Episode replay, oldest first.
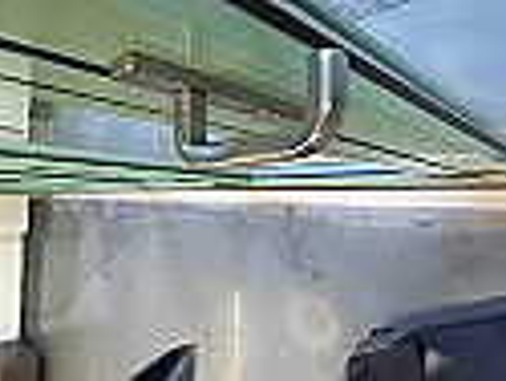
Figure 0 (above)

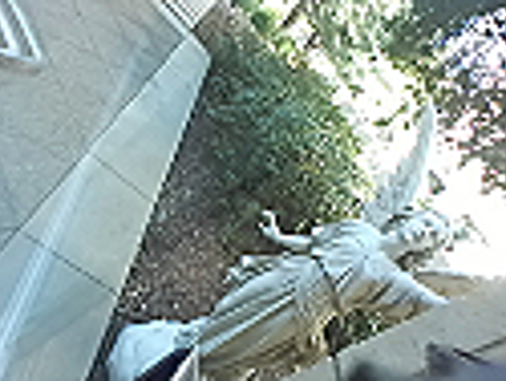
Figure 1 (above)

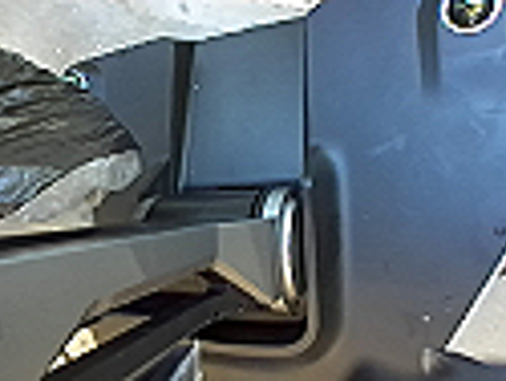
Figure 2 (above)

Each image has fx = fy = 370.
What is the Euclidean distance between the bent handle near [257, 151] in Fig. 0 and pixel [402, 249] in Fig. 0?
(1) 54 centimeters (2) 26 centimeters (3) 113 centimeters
3

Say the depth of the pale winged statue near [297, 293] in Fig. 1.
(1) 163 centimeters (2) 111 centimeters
2

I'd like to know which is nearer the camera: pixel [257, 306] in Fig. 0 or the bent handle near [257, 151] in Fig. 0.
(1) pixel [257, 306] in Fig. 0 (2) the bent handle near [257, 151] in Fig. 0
2

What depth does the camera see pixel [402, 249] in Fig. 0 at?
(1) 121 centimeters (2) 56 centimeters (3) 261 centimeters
1

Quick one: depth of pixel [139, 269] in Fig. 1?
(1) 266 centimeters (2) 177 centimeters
2

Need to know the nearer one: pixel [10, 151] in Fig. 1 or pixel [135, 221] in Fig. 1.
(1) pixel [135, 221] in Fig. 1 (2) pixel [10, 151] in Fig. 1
2

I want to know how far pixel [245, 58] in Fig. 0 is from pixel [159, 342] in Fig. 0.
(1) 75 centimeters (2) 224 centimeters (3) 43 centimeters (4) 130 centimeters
2

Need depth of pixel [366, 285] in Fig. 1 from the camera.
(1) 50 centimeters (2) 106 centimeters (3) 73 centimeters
2

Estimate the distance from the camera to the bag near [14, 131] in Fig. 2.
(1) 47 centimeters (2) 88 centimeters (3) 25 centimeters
3

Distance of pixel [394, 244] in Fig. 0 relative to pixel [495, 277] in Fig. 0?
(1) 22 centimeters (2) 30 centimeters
2

